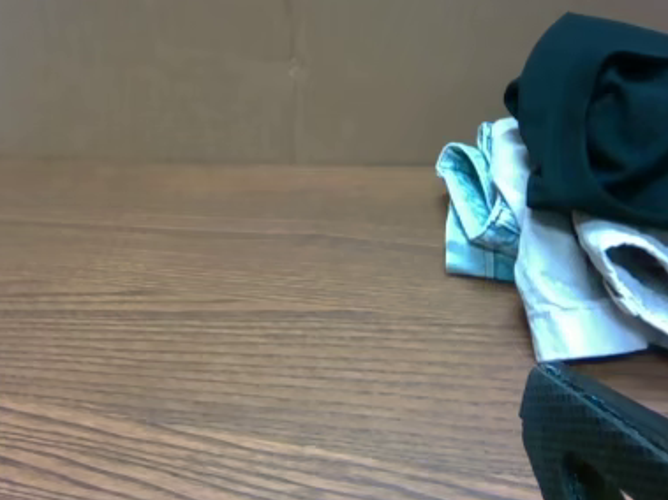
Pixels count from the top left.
Q: left or right to line up w/ the cloth located at <480, 219>? Reply in plain English.
A: Right, that's it.
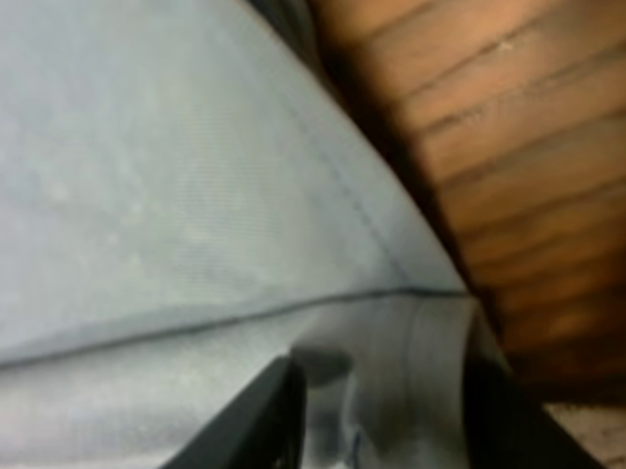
Q: left or right to line up w/ the cloth located at <139, 222>? Reply in plain English.
A: Left, that's it.
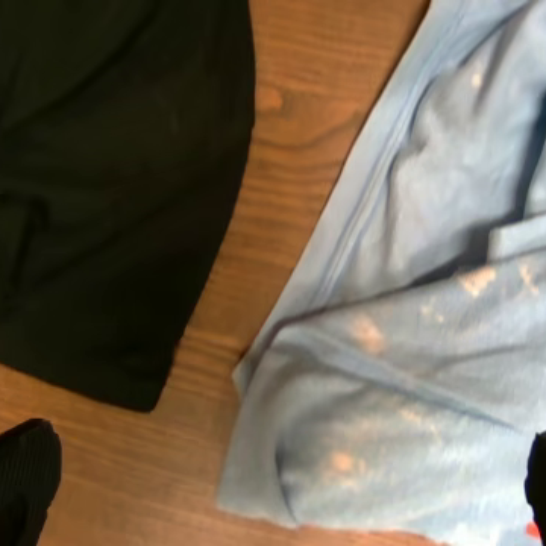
Q: left or right to line up w/ the black garment located at <31, 123>? Reply in plain English.
A: Left, that's it.
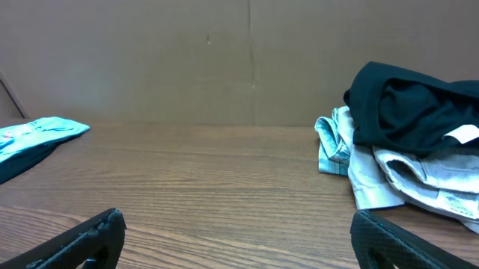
Q: left or right to line up w/ the black garment located at <408, 107>? Reply in plain English.
A: Right, that's it.
